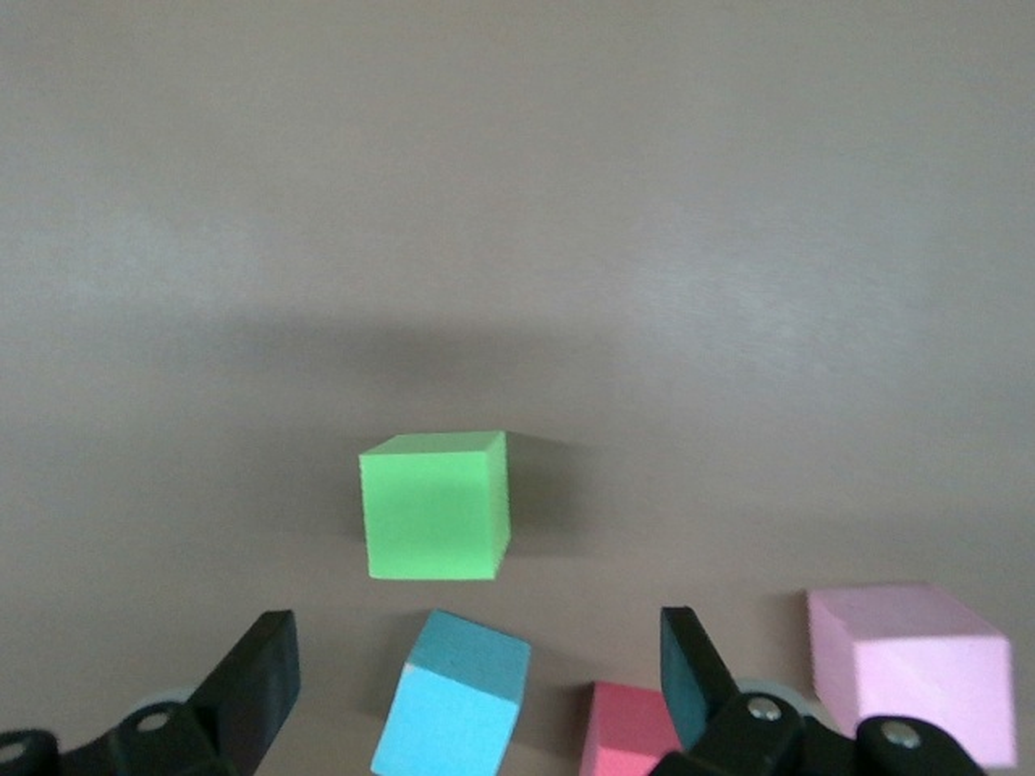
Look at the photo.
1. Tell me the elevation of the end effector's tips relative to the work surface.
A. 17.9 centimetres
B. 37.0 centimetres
A
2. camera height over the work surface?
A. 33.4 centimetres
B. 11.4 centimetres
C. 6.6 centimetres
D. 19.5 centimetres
A
